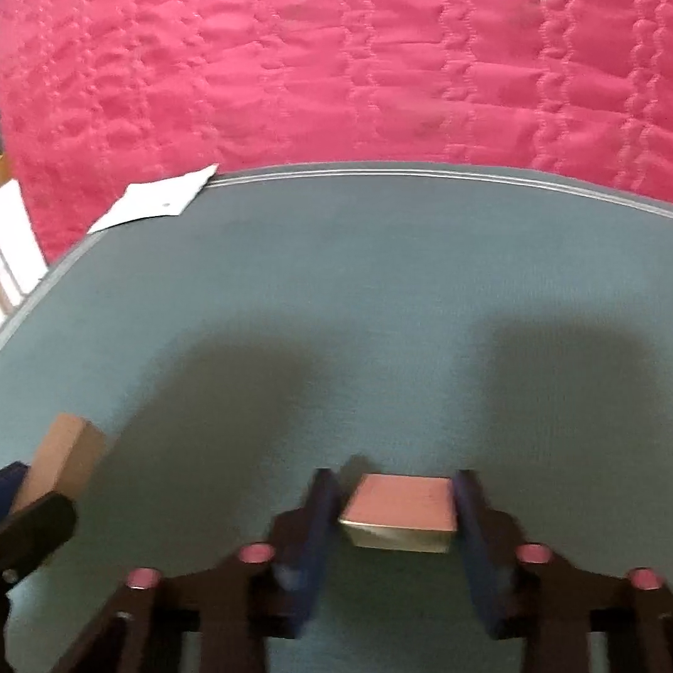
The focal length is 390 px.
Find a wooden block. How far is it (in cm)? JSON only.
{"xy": [403, 513], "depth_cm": 10.4}
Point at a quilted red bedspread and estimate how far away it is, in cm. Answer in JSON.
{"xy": [493, 79], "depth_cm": 29.2}
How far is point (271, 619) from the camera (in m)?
0.063
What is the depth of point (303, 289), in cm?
20.8
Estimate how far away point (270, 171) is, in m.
0.354
